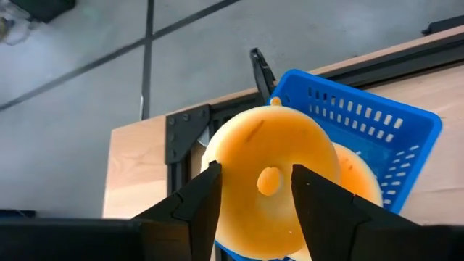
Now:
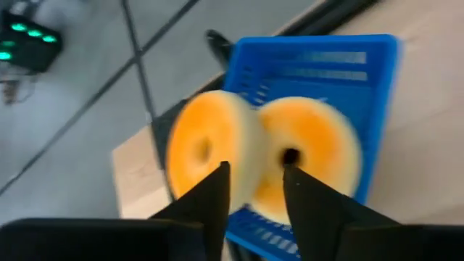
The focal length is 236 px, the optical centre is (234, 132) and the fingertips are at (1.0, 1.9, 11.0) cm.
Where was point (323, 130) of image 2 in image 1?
[355, 180]
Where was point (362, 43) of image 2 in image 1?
[408, 113]
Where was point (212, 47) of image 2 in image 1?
[253, 65]
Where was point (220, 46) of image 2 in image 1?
[262, 67]
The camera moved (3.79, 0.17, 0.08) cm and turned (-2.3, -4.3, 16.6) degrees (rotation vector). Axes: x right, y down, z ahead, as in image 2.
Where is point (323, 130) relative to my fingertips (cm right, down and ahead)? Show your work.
Match in image 1: (355, 180)
Lens distortion: small
Corrected for the turn = (355, 180) rotated by (2.3, 4.3, -16.6) degrees = (385, 132)
Disparity in x = 385 - 323 = 62 px
Pixels from centre = 385 - 234 = 151 px
Depth = (focal length · move right - pixels from centre · move ahead) / disparity = (236 · 3.79 - 151 · 0.08) / 62 = (894.44 - 12.08) / 62 = 882.36 / 62 = 14.2 cm
Right of the camera = (x - centre x) · depth / focal length = (323 - 234) · 14.2 / 236 = 5.4 cm
Down from the camera = (y - centre y) · depth / focal length = (130 - 132) · 14.2 / 236 = -0.1 cm
From the fingertips = (right, down, depth) - fingertips = (5.4, -0.1, 14.2) - (1.0, 1.9, 11.0) = (4.4, -2.0, 3.2) cm
If I closed now, would that point be between the fingertips? no
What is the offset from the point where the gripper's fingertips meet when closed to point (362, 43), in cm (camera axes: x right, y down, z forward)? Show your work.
Match in image 1: (408, 113)
Lens distortion: small
Corrected for the turn = (408, 113) rotated by (2.3, 4.3, -16.6) degrees = (423, 47)
Disparity in x = 423 - 362 = 61 px
Pixels from centre = 423 - 234 = 189 px
Depth = (focal length · move right - pixels from centre · move ahead) / disparity = (236 · 3.79 - 189 · 0.08) / 61 = (894.44 - 15.12) / 61 = 879.32 / 61 = 14.4 cm
Right of the camera ≈ 8.0 cm
Down from the camera ≈ -5.5 cm
From the fingertips = (right, down, depth) - fingertips = (8.0, -5.5, 14.4) - (1.0, 1.9, 11.0) = (7.0, -7.4, 3.4) cm
If I closed now, would that point be between the fingertips? no
